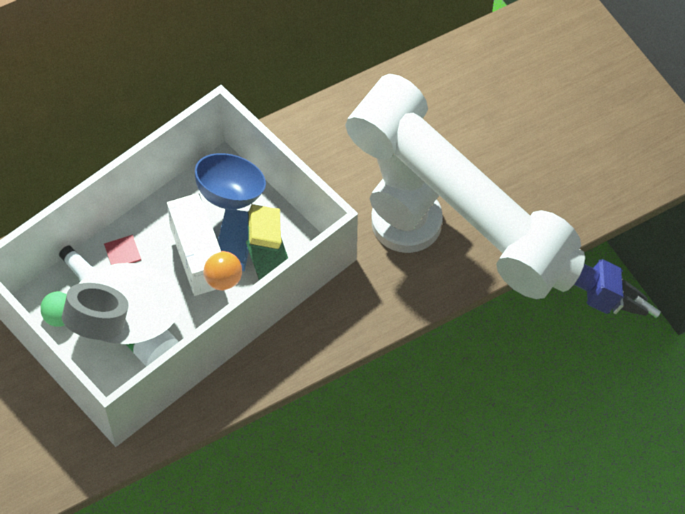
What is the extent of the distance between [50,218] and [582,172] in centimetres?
106.9

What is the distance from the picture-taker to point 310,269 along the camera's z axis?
3.159m

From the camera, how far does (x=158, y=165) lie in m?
3.298

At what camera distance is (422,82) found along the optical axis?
11.494 feet

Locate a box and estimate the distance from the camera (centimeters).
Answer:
[235, 235], 327.3 centimeters

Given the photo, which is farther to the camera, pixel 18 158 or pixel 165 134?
pixel 18 158

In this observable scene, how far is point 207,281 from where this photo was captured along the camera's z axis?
3080mm

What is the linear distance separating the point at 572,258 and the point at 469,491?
1.015 meters

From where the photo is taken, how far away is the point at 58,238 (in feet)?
10.562

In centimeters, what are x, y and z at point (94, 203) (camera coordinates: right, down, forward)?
(-47.9, -10.3, 322.7)

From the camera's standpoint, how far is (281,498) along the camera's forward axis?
12.438 feet

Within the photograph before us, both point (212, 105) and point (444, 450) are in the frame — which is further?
point (444, 450)

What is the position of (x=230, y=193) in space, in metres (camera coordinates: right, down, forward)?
(-0.217, -0.124, 3.246)

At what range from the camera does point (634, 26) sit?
3.525 meters

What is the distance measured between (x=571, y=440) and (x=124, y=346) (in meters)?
1.195

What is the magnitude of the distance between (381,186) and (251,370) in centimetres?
42.6

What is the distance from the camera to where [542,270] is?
2901 millimetres

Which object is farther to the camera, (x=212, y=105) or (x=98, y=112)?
(x=98, y=112)
